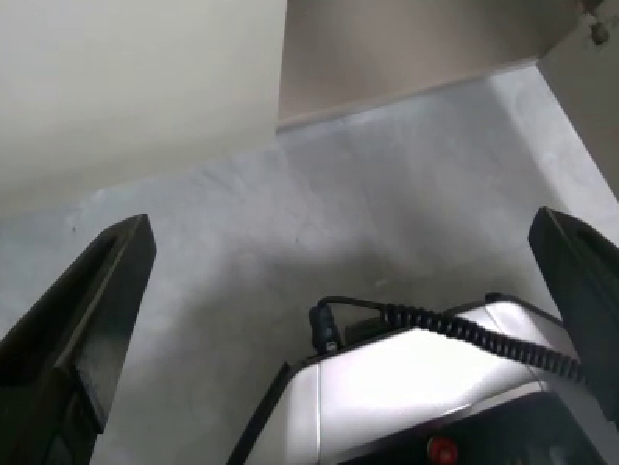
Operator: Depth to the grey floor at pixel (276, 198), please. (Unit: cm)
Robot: 73.0 cm
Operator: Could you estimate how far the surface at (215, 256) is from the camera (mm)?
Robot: 706 mm
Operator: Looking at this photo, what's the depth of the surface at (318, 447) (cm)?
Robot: 45.9 cm
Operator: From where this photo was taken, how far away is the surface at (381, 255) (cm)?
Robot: 73.7 cm
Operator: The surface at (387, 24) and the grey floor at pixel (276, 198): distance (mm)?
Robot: 270 mm
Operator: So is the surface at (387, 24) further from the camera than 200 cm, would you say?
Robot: No
